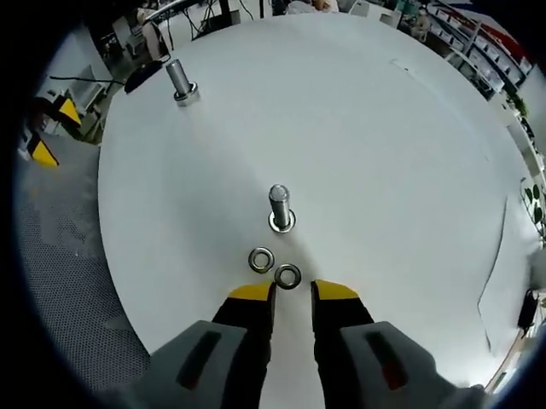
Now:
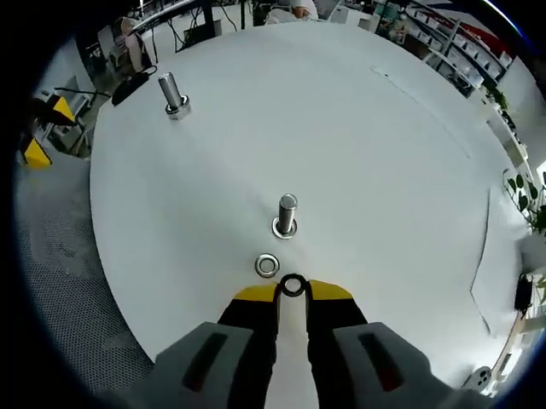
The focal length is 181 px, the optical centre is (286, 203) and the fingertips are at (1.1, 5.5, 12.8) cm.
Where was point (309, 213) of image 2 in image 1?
[311, 208]
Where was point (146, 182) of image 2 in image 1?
[151, 169]
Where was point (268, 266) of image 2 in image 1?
[262, 261]
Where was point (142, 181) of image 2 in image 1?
[148, 168]
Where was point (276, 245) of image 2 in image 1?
[272, 239]
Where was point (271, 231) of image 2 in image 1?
[268, 224]
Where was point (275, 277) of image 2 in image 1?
[270, 272]
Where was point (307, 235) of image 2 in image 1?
[308, 230]
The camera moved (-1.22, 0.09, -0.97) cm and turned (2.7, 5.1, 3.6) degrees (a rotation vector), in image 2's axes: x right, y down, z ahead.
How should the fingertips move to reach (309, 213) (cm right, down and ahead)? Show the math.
Same point in image 1: (311, 208)
Lens distortion: small
Corrected for the turn = (311, 208) rotated by (-2.7, -5.1, -3.6) degrees = (295, 215)
Disparity in x = 295 - 309 = -14 px
Pixels from centre = 295 - 286 = 9 px
Depth = (focal length * move right - pixels from centre * move ahead) / disparity = (181 * (-1.22) - 9 * (-0.97)) / (-14) = (-220.82 - (-8.73)) / (-14) = -212.09 / (-14) = 15.1 cm
Right of the camera = (x - centre x) * depth / focal length = (309 - 286) * 15.1 / 181 = 1.9 cm
Down from the camera = (y - centre y) * depth / focal length = (213 - 203) * 15.1 / 181 = 0.8 cm
Offset = (right, down, depth) - fingertips = (1.9, 0.8, 15.1) - (1.1, 5.5, 12.8) = (0.8, -4.7, 2.3) cm
If I closed now, would that point be between the fingertips? no
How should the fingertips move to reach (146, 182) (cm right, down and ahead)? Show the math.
Same point in image 1: (151, 169)
Lens distortion: large, but it has little effect on this depth
Corrected for the turn = (151, 169) rotated by (-2.7, -5.1, -3.6) degrees = (123, 185)
Disparity in x = 123 - 146 = -23 px
Pixels from centre = 123 - 286 = -163 px
Depth = (focal length * move right - pixels from centre * move ahead) / disparity = (181 * (-1.22) - (-163) * (-0.97)) / (-23) = (-220.82 - 158.11) / (-23) = -378.93 / (-23) = 16.5 cm
Right of the camera ~ -16.6 cm
Down from the camera ~ -2.4 cm
Offset = (right, down, depth) - fingertips = (-16.6, -2.4, 16.5) - (1.1, 5.5, 12.8) = (-17.7, -7.9, 3.7) cm
If I closed now, would that point be between the fingertips? no
